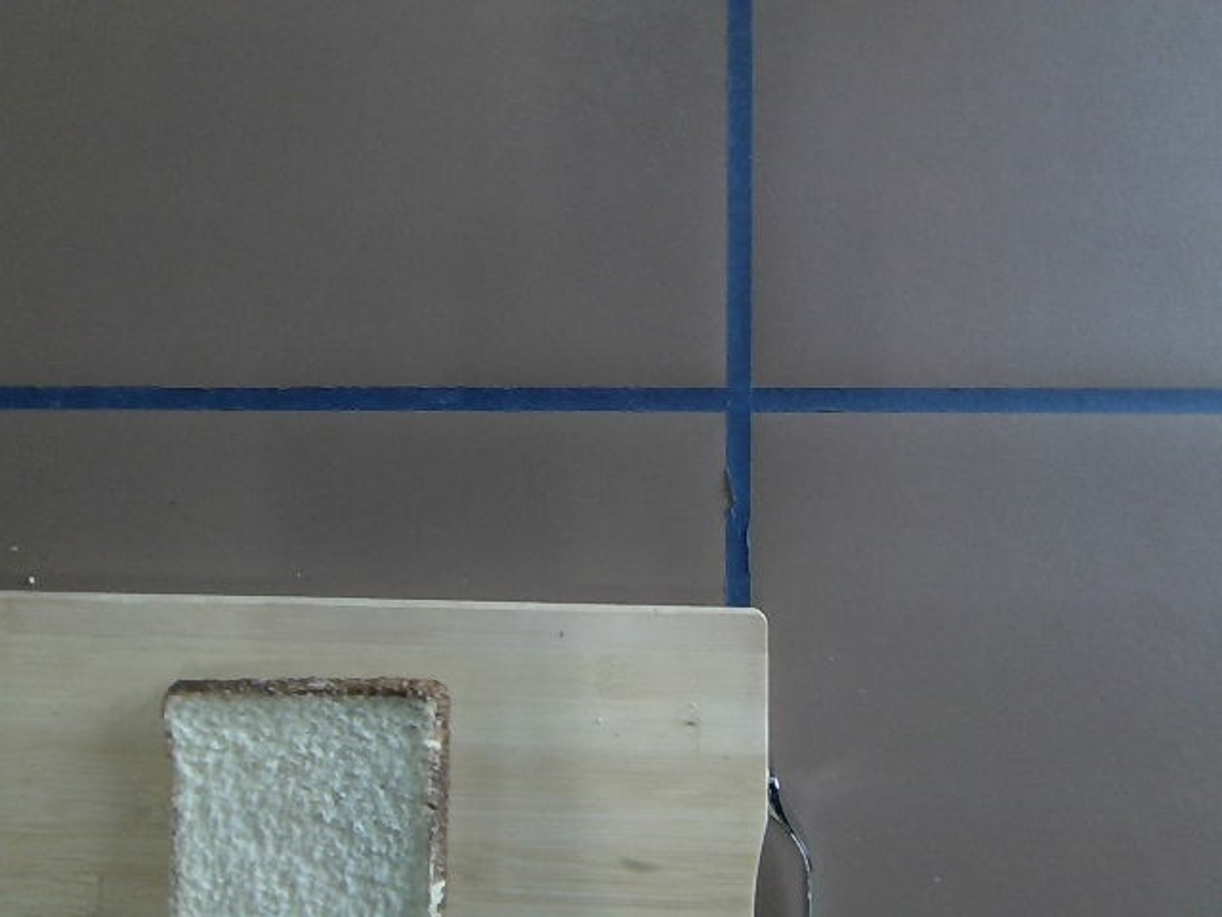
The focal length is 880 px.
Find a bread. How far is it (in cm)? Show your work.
Location: (308, 778)
Endpoints: (172, 797), (445, 797)
Size in the image = 445 − 172 = 273 px
Real size ≈ 11.1 cm
Distance = focal length × real size ÷ size in the image = 880 × 11.1 ÷ 273 = 35.8 cm
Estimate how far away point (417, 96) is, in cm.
37.7
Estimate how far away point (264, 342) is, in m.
0.38
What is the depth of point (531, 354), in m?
0.37
